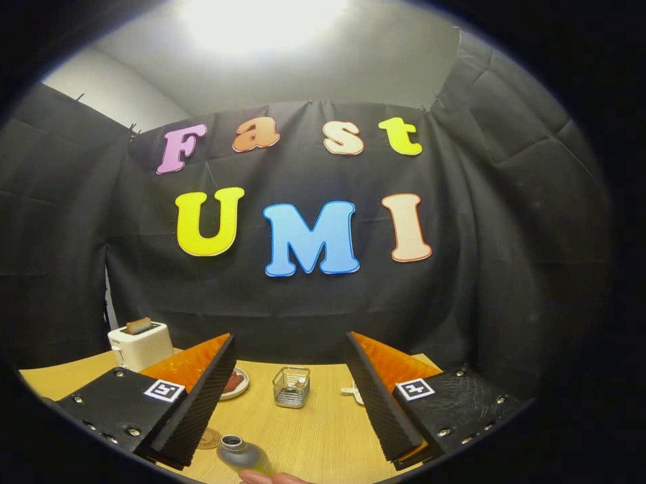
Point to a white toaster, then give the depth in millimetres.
(142, 344), 388 millimeters
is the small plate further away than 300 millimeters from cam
yes
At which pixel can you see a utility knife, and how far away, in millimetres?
utility knife not found
